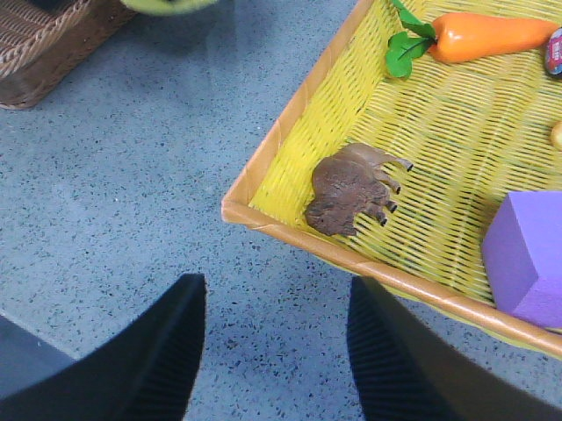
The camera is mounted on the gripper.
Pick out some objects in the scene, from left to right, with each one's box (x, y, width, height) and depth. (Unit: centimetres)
- brown wicker basket: [0, 0, 134, 109]; 37.0 cm
- yellow woven tray: [222, 0, 340, 358]; 36.3 cm
- brown toy animal: [306, 143, 107, 93]; 29.0 cm
- orange toy carrot: [386, 0, 174, 77]; 38.4 cm
- purple box: [482, 191, 80, 137]; 24.0 cm
- small purple can: [544, 28, 18, 50]; 39.2 cm
- small beige round object: [551, 121, 11, 30]; 35.1 cm

